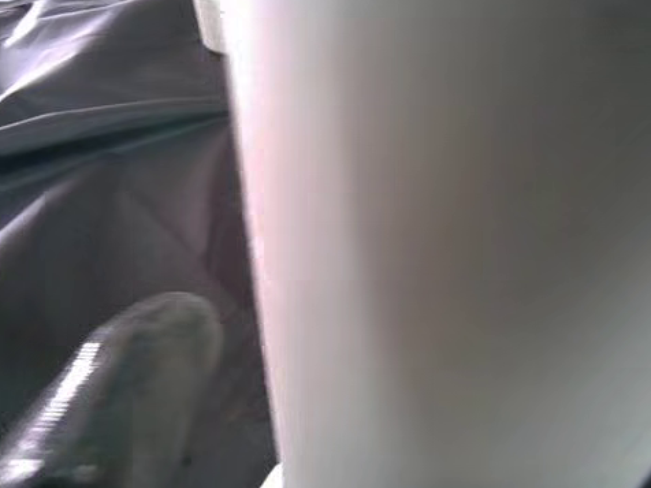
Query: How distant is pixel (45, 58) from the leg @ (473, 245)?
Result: Approximately 35.0cm
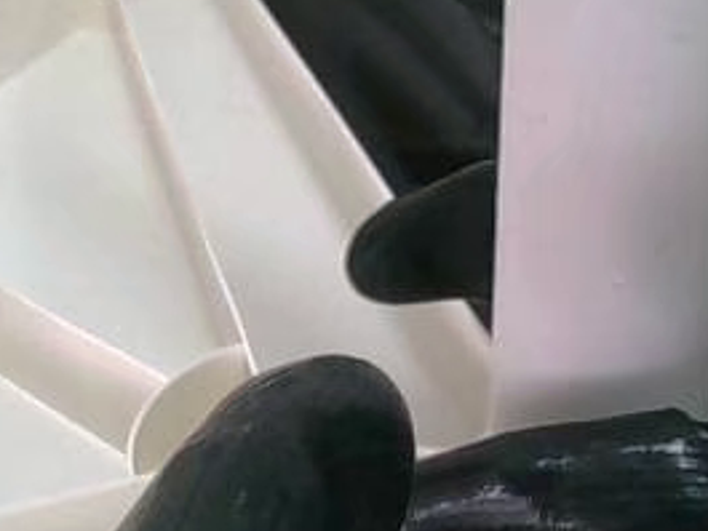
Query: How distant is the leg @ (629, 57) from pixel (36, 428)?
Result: Approximately 15.5cm
